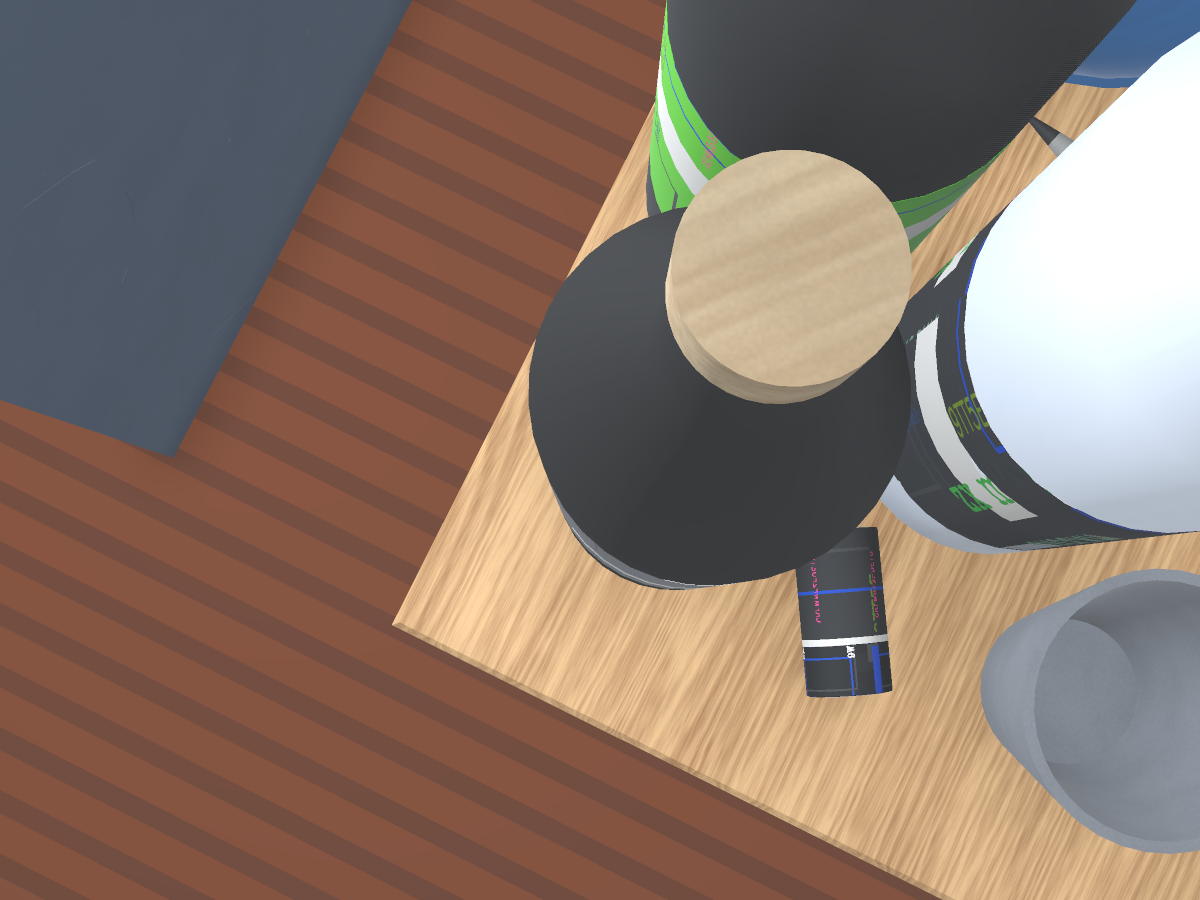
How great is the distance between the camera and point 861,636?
0.462 meters

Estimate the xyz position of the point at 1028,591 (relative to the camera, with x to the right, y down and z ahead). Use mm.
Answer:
(135, 45, 489)

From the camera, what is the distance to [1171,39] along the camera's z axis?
489mm

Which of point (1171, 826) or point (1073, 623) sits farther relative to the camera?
point (1073, 623)

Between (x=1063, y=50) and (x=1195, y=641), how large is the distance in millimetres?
229

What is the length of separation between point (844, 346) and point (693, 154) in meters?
0.190

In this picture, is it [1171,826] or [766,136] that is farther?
[1171,826]

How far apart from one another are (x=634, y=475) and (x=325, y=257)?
94.4 cm

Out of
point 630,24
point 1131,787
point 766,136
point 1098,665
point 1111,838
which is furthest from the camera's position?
point 630,24

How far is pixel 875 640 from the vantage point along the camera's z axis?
1.523 ft

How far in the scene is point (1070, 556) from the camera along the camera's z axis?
0.490m

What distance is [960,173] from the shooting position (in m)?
0.334

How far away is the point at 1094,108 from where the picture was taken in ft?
1.654

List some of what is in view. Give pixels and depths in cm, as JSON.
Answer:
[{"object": "bottle", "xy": [729, 376], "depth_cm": 19.7}]

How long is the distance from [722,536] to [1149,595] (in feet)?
0.627

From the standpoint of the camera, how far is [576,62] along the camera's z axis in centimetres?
119.9

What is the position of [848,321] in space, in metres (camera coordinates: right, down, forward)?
(0.031, -0.016, 0.192)

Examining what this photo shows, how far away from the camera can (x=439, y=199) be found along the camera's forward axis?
3.900 feet
